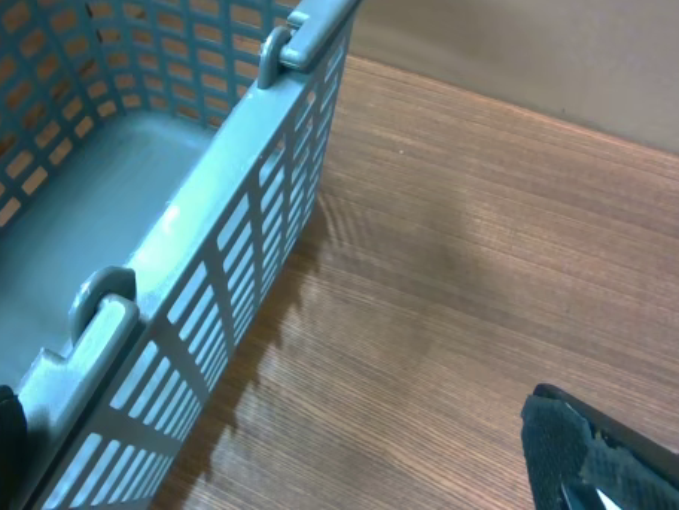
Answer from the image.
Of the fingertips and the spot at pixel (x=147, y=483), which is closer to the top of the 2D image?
The fingertips are nearer the top of the 2D image than the spot at pixel (x=147, y=483).
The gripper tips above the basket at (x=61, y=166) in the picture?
No.
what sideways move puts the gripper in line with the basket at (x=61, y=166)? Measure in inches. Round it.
Approximately 8 inches to the left.
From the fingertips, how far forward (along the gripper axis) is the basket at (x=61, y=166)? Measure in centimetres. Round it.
Approx. 37 centimetres.
